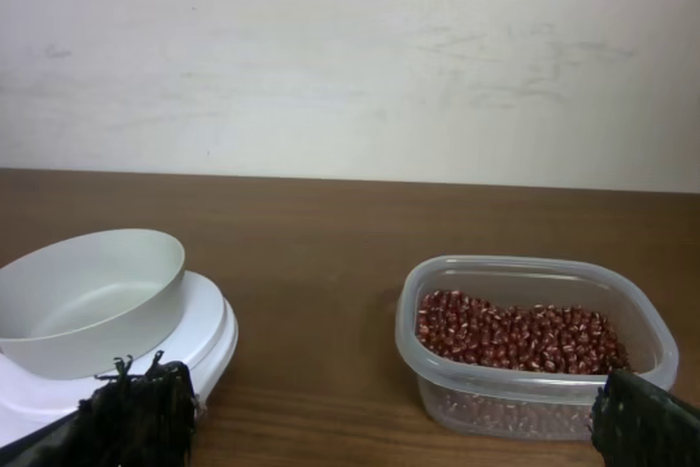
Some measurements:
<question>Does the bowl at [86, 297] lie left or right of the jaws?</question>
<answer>From what I can see, left.</answer>
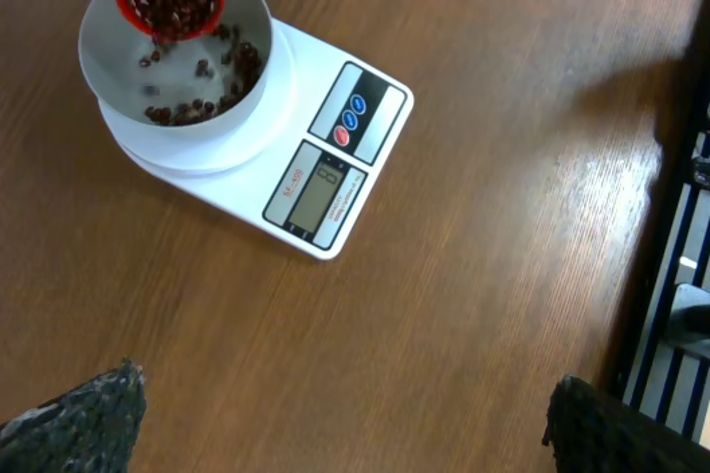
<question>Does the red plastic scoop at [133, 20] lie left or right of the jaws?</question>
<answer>From what I can see, left.</answer>
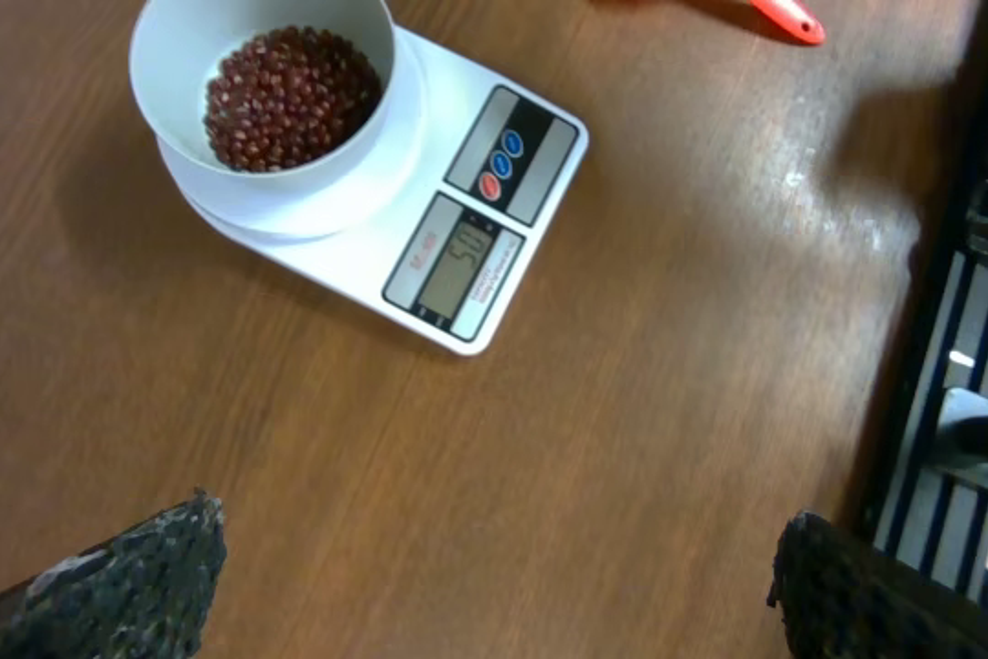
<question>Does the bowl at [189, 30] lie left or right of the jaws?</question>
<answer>From what I can see, left.</answer>
